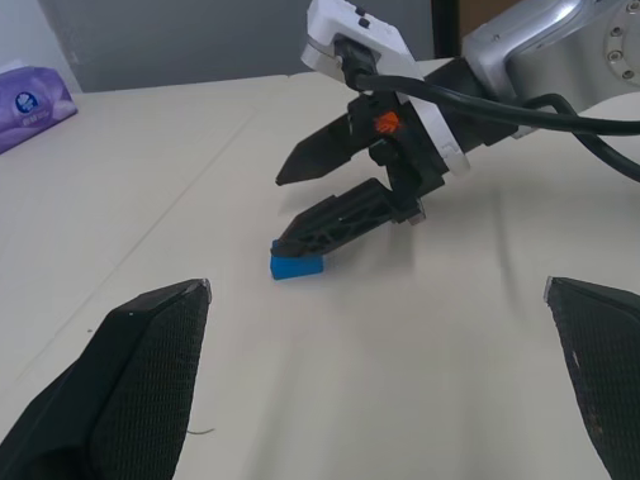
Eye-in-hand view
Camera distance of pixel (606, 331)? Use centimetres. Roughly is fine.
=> 8 cm from the camera.
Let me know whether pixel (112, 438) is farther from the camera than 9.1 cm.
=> No.
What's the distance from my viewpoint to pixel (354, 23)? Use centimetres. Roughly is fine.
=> Somewhere near 23 cm.
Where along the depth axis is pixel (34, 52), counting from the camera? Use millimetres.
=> 810 mm from the camera.
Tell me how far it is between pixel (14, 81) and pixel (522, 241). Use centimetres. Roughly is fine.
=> Approximately 64 cm.
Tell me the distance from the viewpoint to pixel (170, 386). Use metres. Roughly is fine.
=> Depth: 0.08 m.
